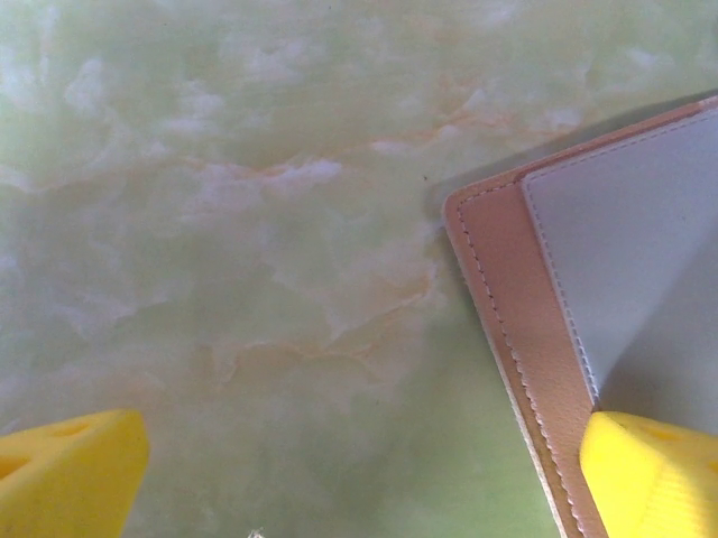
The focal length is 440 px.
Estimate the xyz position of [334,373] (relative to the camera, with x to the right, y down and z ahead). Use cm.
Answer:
(-0.6, 2.4, 10.2)

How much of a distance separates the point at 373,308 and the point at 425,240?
0.066ft

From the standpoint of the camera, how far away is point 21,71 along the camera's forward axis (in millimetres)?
117

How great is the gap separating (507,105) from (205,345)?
0.303 feet

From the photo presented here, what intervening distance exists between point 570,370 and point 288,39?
10.4cm

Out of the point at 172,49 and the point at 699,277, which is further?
the point at 172,49

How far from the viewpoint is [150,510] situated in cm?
10.3

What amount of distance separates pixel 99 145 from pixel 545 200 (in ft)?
0.36

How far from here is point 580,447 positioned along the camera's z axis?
0.311ft

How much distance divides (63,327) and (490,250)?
10.5cm

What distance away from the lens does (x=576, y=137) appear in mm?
103

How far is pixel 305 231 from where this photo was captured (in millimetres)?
106

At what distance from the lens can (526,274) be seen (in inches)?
3.82

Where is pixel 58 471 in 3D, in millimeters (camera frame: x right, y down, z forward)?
(-46, 31, 67)

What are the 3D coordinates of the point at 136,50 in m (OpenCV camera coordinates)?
(-0.059, -0.057, 0.115)

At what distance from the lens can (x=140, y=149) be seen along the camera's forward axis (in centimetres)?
11.2

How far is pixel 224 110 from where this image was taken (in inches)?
4.37

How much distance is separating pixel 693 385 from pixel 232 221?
0.11m

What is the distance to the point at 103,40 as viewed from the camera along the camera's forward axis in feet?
0.38
